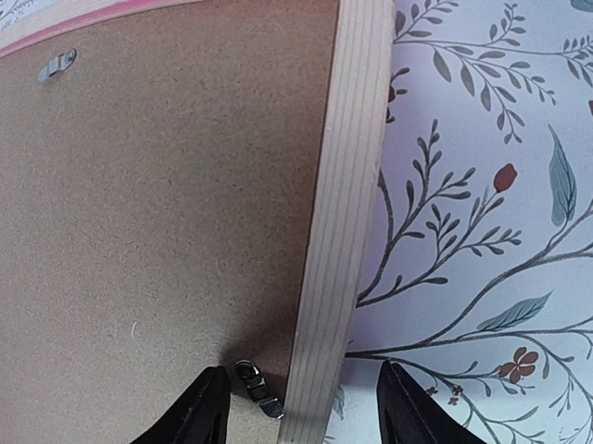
Give me the range from the camera to point x=75, y=393. Round it. Tell me briefly. Depth: 12 centimetres.
Say the depth of point x=343, y=300. Round it. Tell me briefly. The depth is 9 centimetres.
So which is further, point x=429, y=405 or point x=81, y=420? Tell me briefly. Point x=81, y=420 is the farther one.
How far does point x=463, y=140 lie from the point of view of this shot? Round it. Tell me briefly. Roughly 9 centimetres from the viewpoint.
